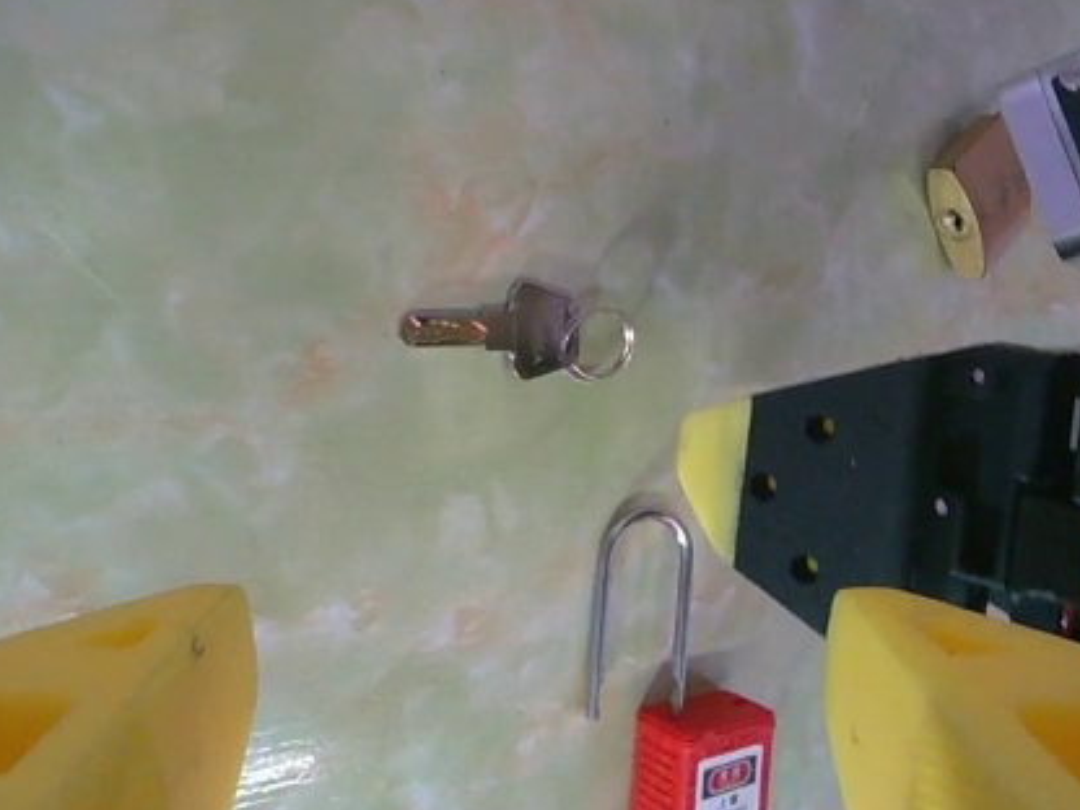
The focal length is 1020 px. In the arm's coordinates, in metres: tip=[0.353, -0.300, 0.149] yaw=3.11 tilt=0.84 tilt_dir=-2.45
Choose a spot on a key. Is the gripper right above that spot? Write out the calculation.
Key: at (530, 323)
Spot straight below the gripper: (106, 409)
Error right in the image ≈ 0.102 m
Error up in the image ≈ 0.014 m
Image right, in the arm's axes = (cos(yaw), sin(yaw)) = (cos(3.11), sin(3.11)) = (-1.000, 0.032)
Image up, in the arm's axes = (-sin(yaw), cos(yaw)) = (-0.032, -1.000)
Move = error right × image right + error up × image up = 0.102 × (-1.000, 0.032) + 0.014 × (-0.032, -1.000) = (-0.102, -0.011) m
New position = tip + move = (0.353, -0.300) + (-0.102, -0.011) = (0.251, -0.311) m
Distance to move = √((-0.102)² + (-0.011)²) = 0.103 m
Lined up (within 0.02 m)? 0.103 ≥ 0.02, so no
